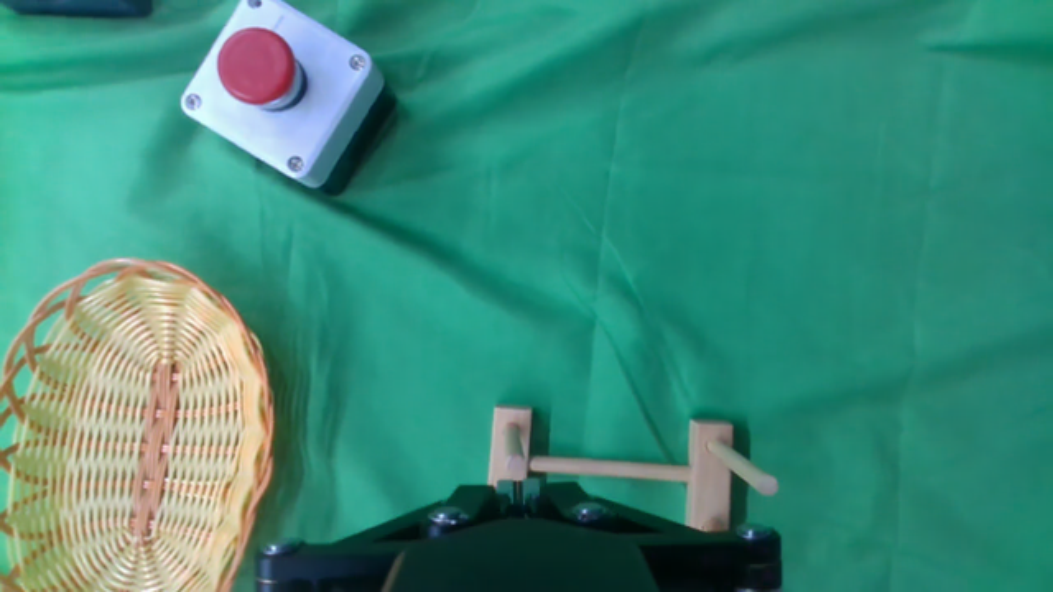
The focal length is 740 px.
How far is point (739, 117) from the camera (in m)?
0.43
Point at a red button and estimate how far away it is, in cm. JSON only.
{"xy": [257, 63], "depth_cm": 33.4}
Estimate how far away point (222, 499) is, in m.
0.41
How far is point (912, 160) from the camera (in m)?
0.43
